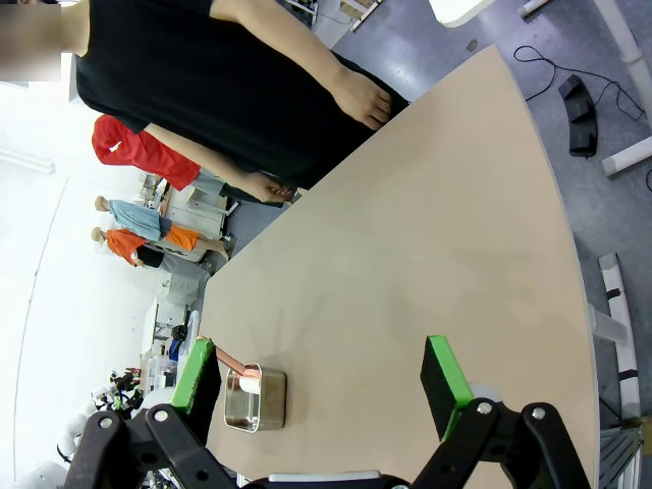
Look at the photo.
Q1. What's the straight distance from the surface at <14, 182> over to the surface at <331, 341>?
Options: 3.45 m | 4.97 m
A1. 4.97 m

Q2. Check whether the surface at <331, 341> lies at a greater depth than the surface at <115, 365>.
Options: Yes | No
A2. No

Q3. The surface at <42, 359>: less than 2 m from camera?
Options: No | Yes
A3. No

